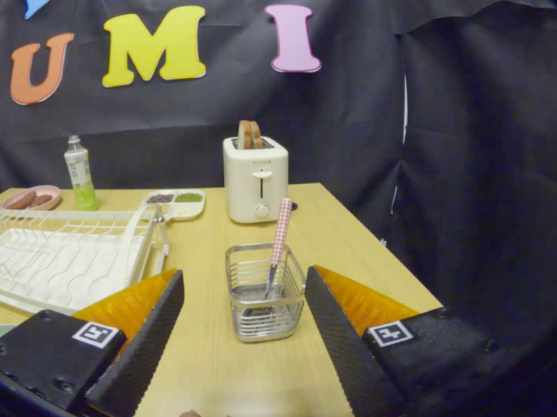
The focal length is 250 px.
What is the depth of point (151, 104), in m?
0.71
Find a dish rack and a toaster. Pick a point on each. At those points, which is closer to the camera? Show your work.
Dish rack: at (44, 259), depth ≈ 28.9 cm
Toaster: at (256, 168), depth ≈ 45.5 cm
Depths: 28.9 < 45.5
Closer: dish rack
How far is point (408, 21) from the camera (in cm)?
57.6
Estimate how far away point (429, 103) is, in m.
0.63
